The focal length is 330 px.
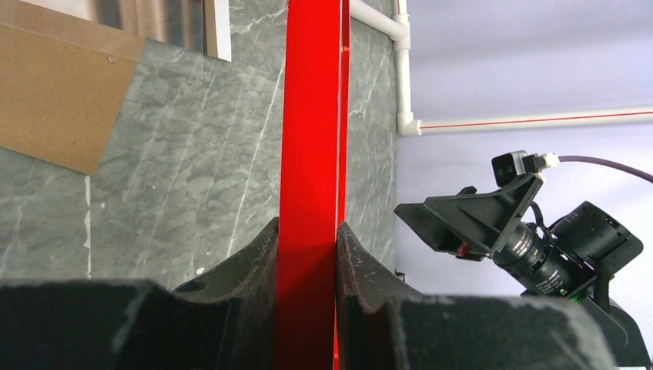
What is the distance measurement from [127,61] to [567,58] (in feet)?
2.336

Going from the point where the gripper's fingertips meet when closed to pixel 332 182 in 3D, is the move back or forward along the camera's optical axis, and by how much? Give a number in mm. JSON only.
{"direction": "back", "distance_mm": 35}

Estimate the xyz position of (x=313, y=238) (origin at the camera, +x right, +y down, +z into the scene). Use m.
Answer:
(-0.004, 0.018, 0.114)

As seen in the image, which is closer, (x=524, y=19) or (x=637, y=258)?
(x=637, y=258)

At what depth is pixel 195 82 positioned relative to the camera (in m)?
0.270

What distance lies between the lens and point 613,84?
0.573 m

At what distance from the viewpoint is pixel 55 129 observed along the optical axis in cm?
18.5

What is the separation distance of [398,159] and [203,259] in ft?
1.886

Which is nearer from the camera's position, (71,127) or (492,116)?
(71,127)

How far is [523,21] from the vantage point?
0.641 metres

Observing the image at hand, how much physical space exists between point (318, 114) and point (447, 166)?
0.660 metres

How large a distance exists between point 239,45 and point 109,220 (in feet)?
0.627

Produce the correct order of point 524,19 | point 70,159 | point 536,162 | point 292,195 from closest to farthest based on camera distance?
point 292,195 → point 70,159 → point 536,162 → point 524,19

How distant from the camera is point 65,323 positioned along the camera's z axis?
31 mm

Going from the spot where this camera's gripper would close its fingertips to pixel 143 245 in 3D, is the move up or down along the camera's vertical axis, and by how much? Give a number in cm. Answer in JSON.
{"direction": "down", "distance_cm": 2.4}

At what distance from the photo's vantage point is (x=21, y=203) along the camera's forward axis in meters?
0.177

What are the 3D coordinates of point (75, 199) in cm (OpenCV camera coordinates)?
(-15.1, 0.7, 19.8)

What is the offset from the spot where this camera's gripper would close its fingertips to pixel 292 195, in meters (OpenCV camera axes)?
(-0.005, -0.015, -0.034)

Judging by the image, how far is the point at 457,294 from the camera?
0.713m

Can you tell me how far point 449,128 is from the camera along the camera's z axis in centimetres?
66.2

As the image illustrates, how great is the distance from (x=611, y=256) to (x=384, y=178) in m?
0.368

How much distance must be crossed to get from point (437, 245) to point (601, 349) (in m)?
0.412

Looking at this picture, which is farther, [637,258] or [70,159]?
[637,258]

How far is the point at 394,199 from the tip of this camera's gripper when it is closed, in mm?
586

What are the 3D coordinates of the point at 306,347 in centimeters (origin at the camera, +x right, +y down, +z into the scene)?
(-0.6, 5.4, 11.2)

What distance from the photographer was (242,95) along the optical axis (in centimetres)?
31.6

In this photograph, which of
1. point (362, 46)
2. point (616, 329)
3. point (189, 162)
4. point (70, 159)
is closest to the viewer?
point (70, 159)
